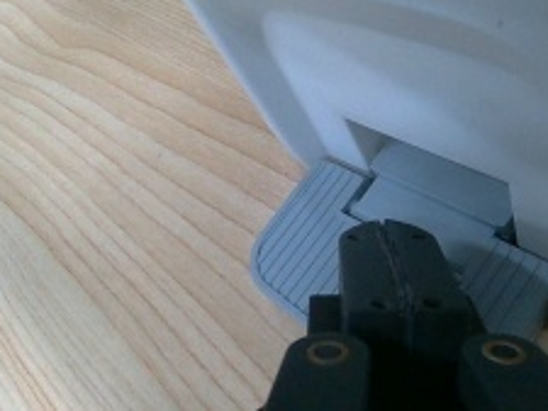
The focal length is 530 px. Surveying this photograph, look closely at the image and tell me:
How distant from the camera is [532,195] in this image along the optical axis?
0.088 meters

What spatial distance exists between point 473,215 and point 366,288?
45 millimetres

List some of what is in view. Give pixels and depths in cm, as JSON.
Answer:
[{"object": "grey pedal", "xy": [310, 246], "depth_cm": 12.9}]

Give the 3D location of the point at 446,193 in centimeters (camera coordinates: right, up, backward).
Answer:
(4.0, 0.3, -11.8)

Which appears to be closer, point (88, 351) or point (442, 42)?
point (442, 42)

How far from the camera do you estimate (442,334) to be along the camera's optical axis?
73 millimetres

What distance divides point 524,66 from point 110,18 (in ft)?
0.841

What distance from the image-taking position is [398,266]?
0.280ft

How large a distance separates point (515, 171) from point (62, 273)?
0.147m

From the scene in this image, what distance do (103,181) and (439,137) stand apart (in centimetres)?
13.8

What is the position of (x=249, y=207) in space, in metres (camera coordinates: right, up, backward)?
(-0.007, -0.001, -0.161)

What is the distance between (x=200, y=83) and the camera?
21.0cm

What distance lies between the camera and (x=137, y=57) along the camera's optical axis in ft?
0.800

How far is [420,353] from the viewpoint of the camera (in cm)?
7.3

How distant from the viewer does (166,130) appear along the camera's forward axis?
7.96 inches

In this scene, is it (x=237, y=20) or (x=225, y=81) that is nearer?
(x=237, y=20)

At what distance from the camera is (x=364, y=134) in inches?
4.99

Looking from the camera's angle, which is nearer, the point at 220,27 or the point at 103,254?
the point at 220,27
